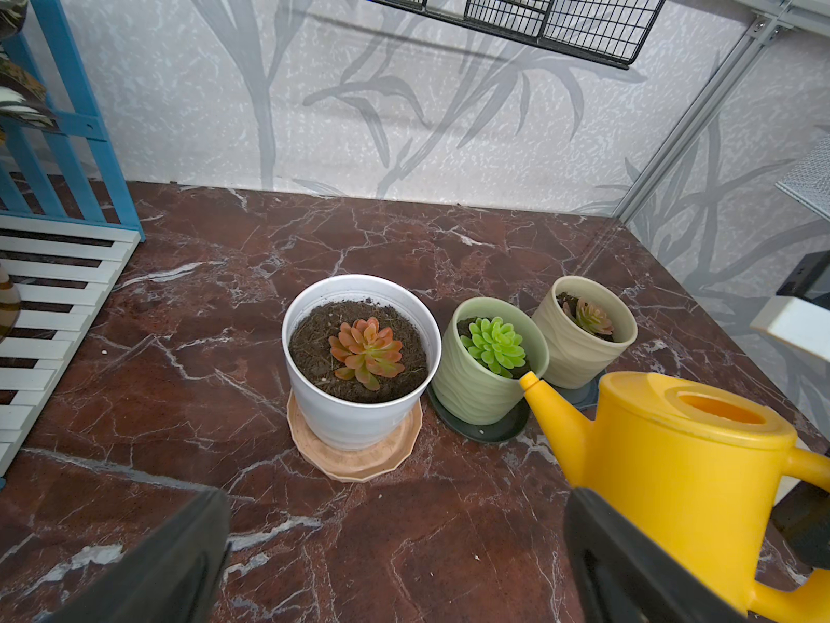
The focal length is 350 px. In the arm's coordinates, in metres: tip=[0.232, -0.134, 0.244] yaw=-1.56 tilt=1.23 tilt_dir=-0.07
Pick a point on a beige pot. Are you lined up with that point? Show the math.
Beige pot: at (584, 337)
Spot straight below the gripper: (322, 604)
Error right in the image ≈ 0.245 m
Error up in the image ≈ 0.208 m
Image right, in the arm's axes = (cos(yaw), sin(yaw)) = (cos(-1.56), sin(-1.56)) = (0.011, -1.000)
Image up, in the arm's axes = (-sin(yaw), cos(yaw)) = (1.000, 0.011)
Move = error right · image right + error up · image up = 0.245 · (0.011, -1.000) + 0.208 · (1.000, 0.011) = (0.211, -0.243) m
Goal = tip + move = (0.232, -0.134) + (0.211, -0.243) = (0.443, -0.377) m
Distance to move = √(0.211² + (-0.243)²) = 0.322 m
Lined up (within 0.02 m)? 0.322 ≥ 0.02, so no
